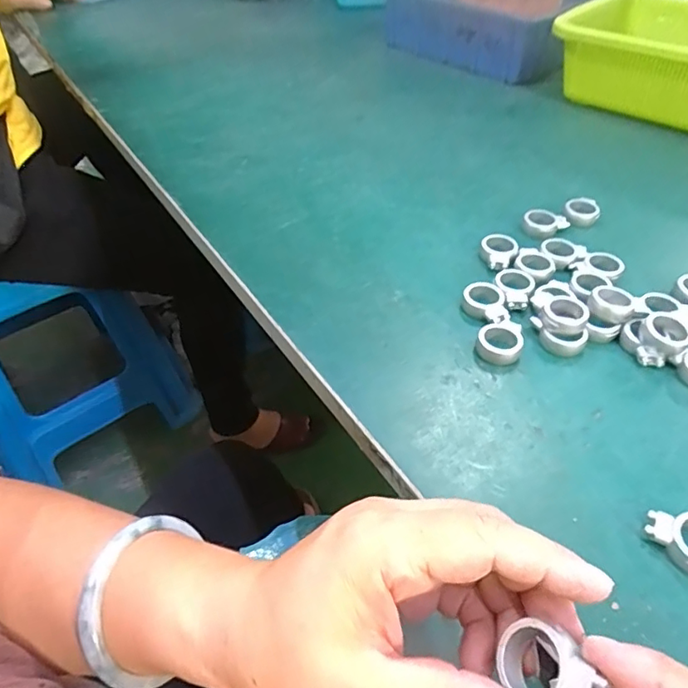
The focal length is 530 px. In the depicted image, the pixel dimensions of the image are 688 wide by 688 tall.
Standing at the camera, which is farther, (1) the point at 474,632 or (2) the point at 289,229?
(2) the point at 289,229

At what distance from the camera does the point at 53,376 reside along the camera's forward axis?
4.103 ft

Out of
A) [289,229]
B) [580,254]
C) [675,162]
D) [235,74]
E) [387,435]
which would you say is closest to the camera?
[387,435]

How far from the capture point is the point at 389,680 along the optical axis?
0.521 ft

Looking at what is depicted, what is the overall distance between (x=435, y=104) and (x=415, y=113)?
0.111 ft

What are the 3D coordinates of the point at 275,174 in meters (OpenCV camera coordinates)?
(-0.062, -0.154, 0.479)

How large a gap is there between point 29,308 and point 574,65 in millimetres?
827

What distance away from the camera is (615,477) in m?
0.26

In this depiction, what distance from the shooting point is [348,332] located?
1.072ft

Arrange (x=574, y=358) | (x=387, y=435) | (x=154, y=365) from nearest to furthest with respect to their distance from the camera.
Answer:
(x=387, y=435) → (x=574, y=358) → (x=154, y=365)

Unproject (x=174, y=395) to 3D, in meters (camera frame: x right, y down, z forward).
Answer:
(-0.356, 0.109, 1.112)

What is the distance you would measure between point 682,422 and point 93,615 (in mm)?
293

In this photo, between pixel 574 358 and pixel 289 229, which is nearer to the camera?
pixel 574 358

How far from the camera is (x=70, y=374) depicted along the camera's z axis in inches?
49.65

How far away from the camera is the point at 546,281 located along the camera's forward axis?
1.142ft

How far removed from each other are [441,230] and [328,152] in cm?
16.6

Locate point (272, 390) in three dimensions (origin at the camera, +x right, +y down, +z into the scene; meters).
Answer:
(-0.154, 0.101, 1.133)

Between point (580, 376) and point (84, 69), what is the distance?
710 mm

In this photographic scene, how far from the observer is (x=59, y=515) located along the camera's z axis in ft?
0.81

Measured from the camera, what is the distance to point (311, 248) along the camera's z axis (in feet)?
1.29

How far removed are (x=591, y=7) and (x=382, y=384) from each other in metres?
0.55

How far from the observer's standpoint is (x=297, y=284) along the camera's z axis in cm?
36.3

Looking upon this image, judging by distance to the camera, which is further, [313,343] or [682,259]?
[682,259]
